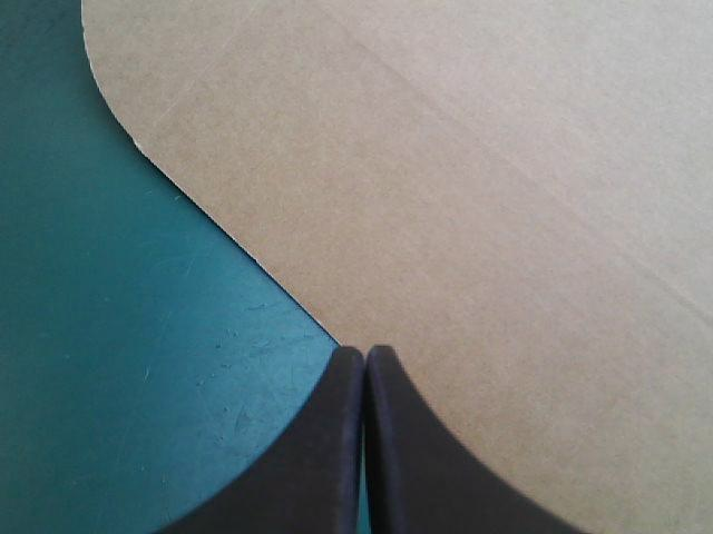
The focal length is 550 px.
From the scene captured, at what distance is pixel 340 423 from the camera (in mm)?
86

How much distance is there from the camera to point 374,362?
10.8cm

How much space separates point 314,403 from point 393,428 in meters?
0.015

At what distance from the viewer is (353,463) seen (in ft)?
0.252

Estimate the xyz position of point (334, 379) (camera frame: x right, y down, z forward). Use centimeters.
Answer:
(-0.4, 2.5, 10.1)

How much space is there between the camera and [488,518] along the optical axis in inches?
2.42

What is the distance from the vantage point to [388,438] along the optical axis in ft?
0.270

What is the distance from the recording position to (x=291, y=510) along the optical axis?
6.3 cm

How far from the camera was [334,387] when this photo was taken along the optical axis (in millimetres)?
97

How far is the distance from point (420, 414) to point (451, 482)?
0.019 metres

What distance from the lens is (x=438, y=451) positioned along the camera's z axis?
0.258 feet

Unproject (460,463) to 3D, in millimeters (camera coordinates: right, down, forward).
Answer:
(14, 30, 76)

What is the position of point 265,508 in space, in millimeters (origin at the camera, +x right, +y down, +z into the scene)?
(-10, 31, 64)

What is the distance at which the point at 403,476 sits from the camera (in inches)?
2.83
